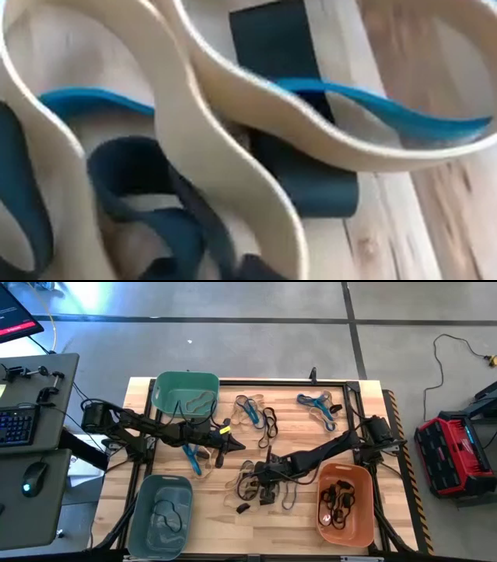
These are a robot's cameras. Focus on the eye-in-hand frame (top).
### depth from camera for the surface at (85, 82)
5.3 inches from the camera.

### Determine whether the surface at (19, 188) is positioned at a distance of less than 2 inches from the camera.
No

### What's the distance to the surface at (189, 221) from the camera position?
Somewhere near 4.4 inches.

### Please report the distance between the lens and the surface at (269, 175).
4.3 inches from the camera.

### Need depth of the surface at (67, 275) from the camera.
I'd say 4.7 inches.

